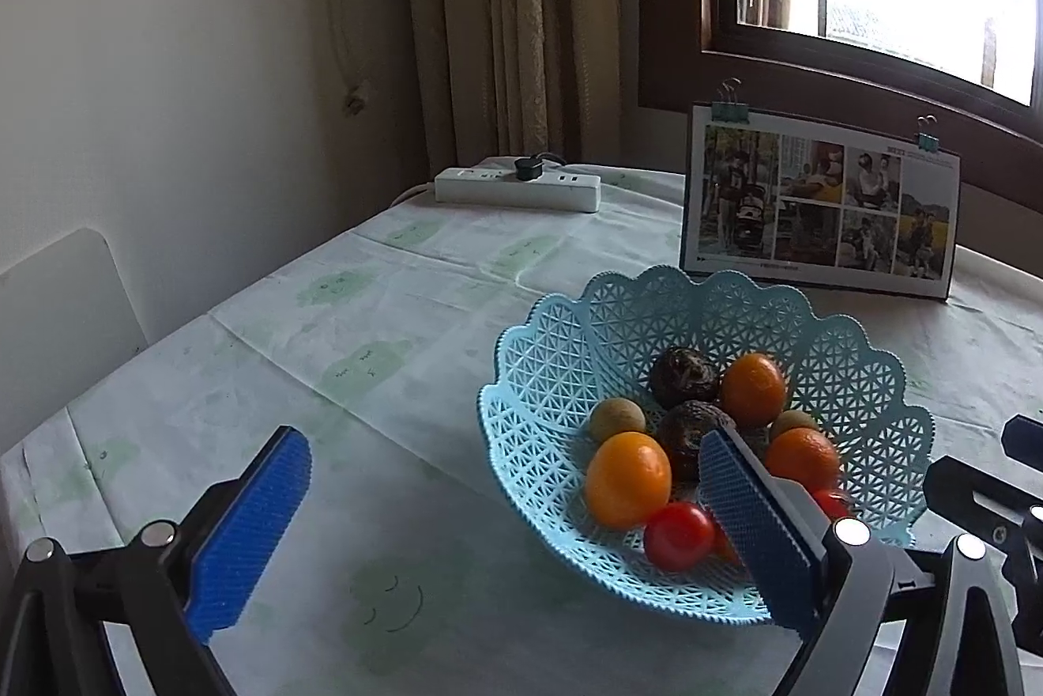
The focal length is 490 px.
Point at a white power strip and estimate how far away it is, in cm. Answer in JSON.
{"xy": [569, 192], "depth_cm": 50.6}
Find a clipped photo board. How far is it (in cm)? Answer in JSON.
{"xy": [788, 199], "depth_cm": 35.3}
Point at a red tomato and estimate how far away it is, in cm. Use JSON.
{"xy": [679, 539], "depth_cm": 15.8}
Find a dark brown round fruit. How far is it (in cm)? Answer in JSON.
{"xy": [683, 375], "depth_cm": 24.1}
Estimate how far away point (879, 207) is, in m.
0.330
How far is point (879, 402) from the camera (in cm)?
19.1
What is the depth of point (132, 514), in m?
0.189
